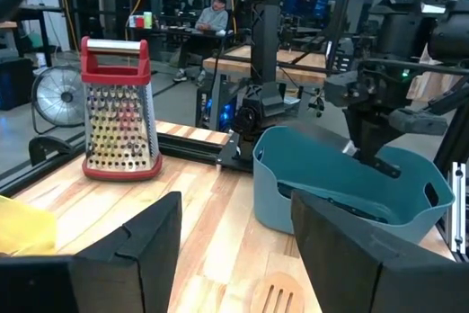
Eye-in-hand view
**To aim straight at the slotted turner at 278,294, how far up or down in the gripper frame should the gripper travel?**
down: 24.1 cm

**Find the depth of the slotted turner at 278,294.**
37.2 cm

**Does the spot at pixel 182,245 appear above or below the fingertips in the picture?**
below

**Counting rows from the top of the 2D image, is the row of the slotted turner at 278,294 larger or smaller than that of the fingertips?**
larger

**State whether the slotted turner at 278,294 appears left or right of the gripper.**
right

